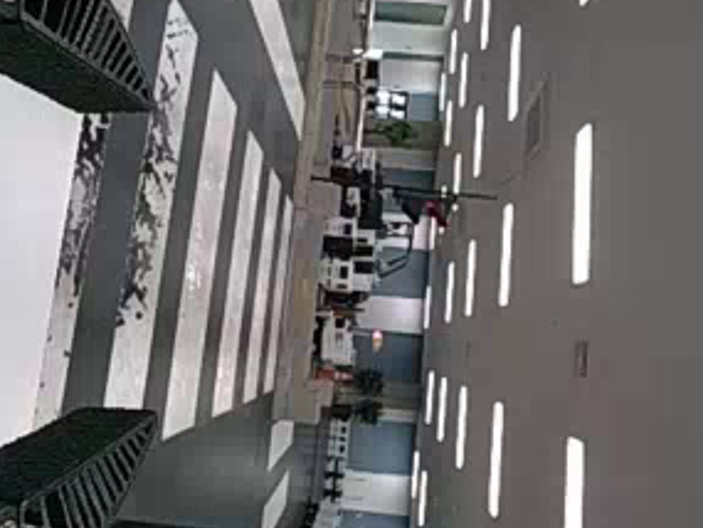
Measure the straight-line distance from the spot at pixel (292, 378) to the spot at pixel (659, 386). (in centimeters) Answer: 480 cm.
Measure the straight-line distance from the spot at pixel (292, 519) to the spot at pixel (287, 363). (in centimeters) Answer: 395 cm.
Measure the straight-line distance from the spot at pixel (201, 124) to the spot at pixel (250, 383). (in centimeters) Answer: 276 cm.
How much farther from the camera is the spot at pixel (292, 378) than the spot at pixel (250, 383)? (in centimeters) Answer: 184 cm.
